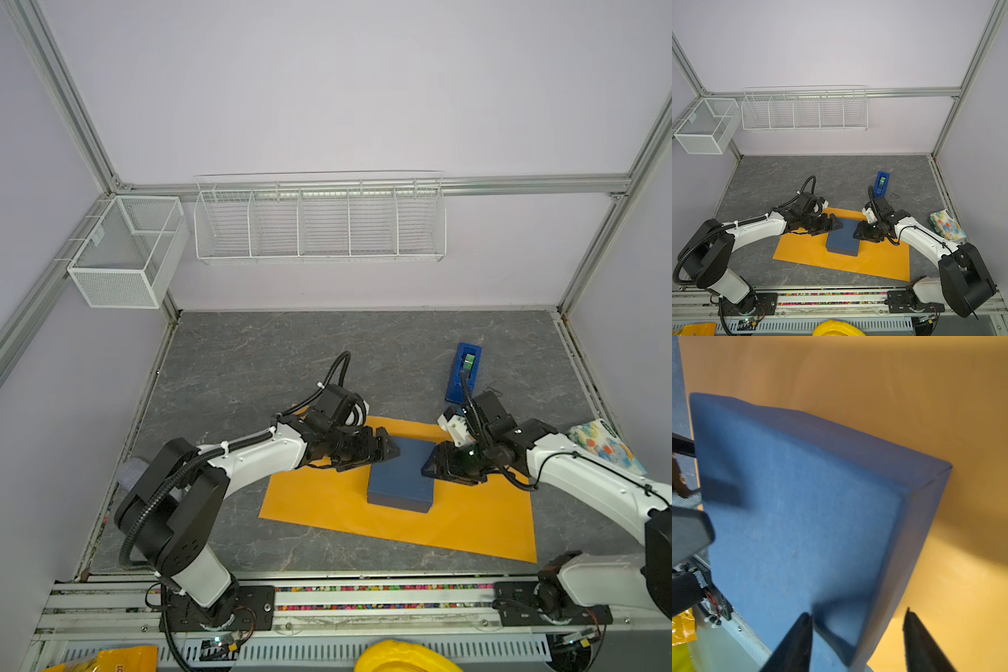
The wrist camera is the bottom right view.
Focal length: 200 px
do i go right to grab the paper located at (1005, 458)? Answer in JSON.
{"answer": true}

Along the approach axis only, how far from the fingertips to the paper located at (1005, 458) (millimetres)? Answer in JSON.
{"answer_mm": 38}

